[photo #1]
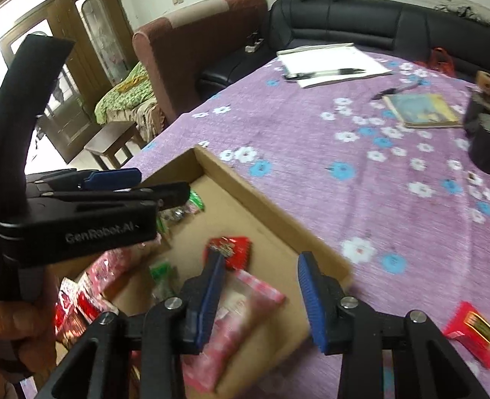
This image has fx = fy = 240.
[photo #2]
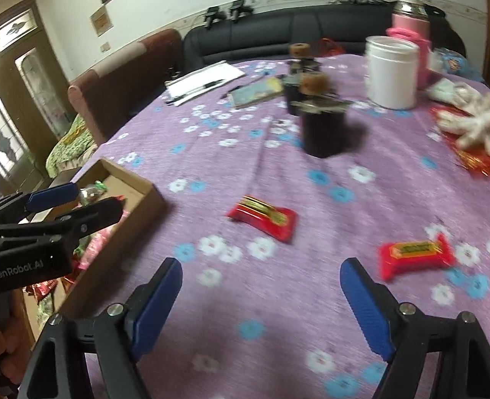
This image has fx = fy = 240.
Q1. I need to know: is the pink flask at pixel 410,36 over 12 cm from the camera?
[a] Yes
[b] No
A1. [a] Yes

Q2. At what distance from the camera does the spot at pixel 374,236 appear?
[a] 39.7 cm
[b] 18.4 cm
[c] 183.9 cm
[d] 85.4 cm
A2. [b] 18.4 cm

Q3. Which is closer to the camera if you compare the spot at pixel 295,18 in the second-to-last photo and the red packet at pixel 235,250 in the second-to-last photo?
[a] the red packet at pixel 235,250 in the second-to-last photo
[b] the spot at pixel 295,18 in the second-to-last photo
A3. [a] the red packet at pixel 235,250 in the second-to-last photo

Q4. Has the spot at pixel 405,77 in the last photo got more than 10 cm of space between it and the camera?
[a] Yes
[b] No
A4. [a] Yes

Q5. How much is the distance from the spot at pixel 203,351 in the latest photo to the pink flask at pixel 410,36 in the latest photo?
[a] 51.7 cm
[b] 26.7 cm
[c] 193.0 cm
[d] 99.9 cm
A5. [a] 51.7 cm

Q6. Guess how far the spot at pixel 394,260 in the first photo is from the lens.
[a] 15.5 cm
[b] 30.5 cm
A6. [a] 15.5 cm

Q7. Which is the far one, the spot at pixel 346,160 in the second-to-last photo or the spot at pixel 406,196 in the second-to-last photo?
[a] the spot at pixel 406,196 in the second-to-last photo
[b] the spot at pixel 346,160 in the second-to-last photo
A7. [b] the spot at pixel 346,160 in the second-to-last photo

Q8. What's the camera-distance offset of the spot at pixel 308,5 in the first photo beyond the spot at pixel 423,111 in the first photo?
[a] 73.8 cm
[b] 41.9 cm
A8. [a] 73.8 cm

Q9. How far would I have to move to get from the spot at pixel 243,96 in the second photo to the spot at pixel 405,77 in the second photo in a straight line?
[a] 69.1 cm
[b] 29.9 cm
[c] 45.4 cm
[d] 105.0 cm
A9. [b] 29.9 cm

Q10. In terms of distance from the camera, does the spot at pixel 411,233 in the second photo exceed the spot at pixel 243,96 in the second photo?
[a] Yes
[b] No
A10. [b] No

